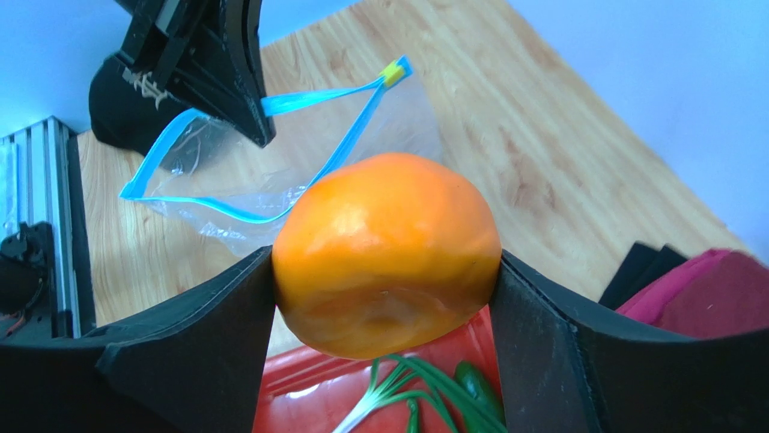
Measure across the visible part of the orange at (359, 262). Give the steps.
Physical size ≈ 7.4 cm
Edges: (276, 290), (493, 218)
Apparent size = √((493 − 276)² + (290 − 218)²) = 229 px
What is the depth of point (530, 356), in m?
0.10
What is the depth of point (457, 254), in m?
0.11
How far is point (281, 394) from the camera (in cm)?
41.1
